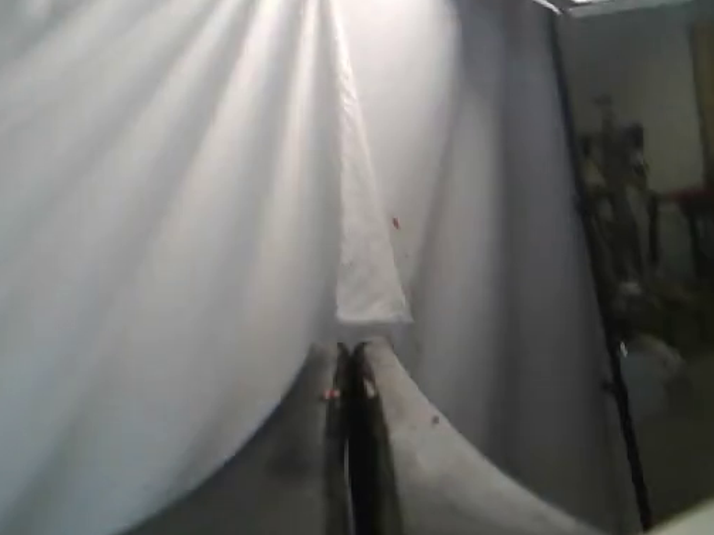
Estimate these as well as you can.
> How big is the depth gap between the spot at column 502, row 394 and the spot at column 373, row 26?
Roughly 7.6 inches
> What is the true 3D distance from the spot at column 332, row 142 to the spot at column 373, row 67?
Roughly 5.3 inches
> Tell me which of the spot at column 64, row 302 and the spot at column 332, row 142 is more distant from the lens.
The spot at column 332, row 142
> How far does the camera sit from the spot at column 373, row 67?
Roughly 41.8 inches
